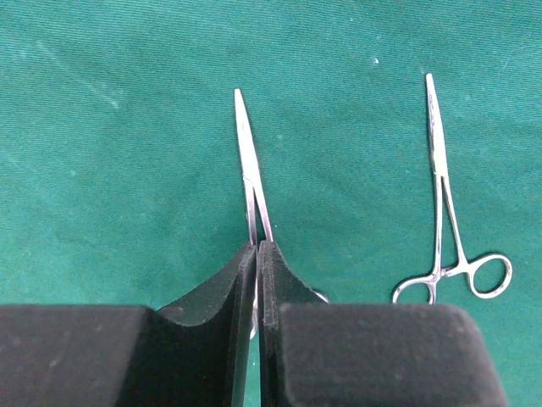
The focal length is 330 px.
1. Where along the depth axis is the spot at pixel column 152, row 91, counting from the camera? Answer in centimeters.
~12.4 centimeters
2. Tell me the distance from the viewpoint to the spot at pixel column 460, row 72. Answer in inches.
~5.2 inches
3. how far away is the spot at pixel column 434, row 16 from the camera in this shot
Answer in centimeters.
~12.3 centimeters
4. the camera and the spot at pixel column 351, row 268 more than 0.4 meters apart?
no
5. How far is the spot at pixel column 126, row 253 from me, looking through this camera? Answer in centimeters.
~15.1 centimeters
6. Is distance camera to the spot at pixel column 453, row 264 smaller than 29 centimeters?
yes
